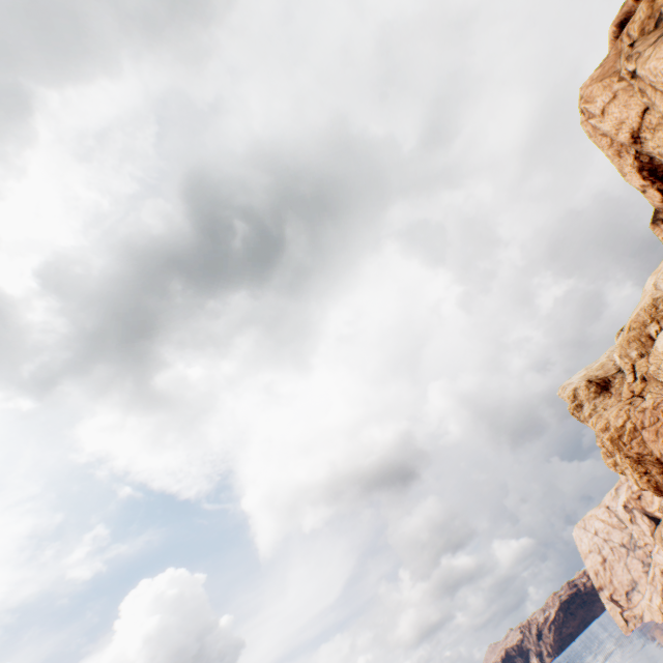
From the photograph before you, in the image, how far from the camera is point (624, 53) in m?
13.0

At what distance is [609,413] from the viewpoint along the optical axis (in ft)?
182

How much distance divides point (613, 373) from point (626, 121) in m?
63.8

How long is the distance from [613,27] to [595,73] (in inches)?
178

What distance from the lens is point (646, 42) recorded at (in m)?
11.4

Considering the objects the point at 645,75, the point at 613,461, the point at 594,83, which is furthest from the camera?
the point at 613,461

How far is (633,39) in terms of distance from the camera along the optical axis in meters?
13.3

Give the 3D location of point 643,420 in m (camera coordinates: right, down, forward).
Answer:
(44.99, 12.76, 47.75)

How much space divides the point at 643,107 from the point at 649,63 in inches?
118

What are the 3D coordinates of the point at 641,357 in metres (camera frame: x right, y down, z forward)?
(50.48, 4.30, 53.94)

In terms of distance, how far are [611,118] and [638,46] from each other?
231 centimetres

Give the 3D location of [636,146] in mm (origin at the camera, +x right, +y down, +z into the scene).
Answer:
(12899, -7818, 14016)

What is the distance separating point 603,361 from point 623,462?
823 inches

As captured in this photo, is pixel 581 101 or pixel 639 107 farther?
pixel 581 101

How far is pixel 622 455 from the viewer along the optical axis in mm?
50250

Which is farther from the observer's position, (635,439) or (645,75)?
(635,439)

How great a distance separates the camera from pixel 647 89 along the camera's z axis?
1098 cm

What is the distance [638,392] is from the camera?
5219 centimetres

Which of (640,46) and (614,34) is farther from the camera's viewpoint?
(614,34)

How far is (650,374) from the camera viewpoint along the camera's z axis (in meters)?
49.6

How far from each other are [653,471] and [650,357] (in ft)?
54.6

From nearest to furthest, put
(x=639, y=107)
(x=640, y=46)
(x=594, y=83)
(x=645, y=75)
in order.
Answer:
1. (x=645, y=75)
2. (x=640, y=46)
3. (x=639, y=107)
4. (x=594, y=83)

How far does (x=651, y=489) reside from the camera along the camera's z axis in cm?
4950
